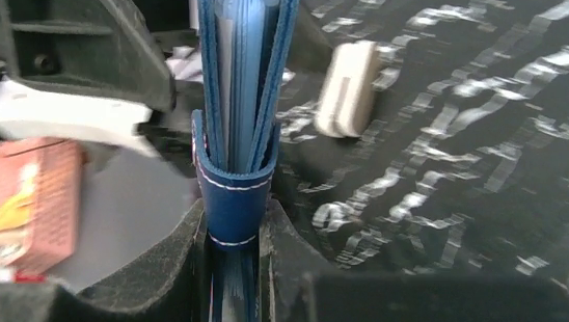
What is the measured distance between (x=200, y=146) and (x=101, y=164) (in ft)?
2.41

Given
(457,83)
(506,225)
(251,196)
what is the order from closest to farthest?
(251,196), (506,225), (457,83)

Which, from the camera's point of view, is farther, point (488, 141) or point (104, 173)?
point (104, 173)

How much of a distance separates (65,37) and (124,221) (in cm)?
52.5

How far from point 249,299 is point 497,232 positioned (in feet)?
0.85

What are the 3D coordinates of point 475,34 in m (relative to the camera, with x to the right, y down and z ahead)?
(0.174, -0.116, 0.420)

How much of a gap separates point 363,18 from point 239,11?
1.512 ft

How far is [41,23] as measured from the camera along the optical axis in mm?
169

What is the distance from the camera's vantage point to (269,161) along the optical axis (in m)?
0.11

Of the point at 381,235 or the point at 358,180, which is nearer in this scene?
the point at 381,235

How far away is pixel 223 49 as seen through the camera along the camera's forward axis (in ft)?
0.31

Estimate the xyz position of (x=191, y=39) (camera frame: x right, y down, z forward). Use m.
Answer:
(-0.052, -0.067, 0.246)

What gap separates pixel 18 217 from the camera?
73.4 centimetres

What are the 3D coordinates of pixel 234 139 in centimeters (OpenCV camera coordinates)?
(-1.2, -0.5, 10.5)

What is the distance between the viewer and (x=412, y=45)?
45.9cm

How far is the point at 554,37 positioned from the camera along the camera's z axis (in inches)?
14.60

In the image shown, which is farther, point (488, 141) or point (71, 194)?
point (71, 194)

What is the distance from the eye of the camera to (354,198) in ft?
1.39

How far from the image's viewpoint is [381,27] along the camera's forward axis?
0.50 meters

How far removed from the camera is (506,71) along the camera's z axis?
0.39m

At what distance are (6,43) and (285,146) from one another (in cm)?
36.1

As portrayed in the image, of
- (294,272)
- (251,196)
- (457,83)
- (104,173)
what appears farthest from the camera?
(104,173)

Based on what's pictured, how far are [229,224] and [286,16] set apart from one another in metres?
0.05
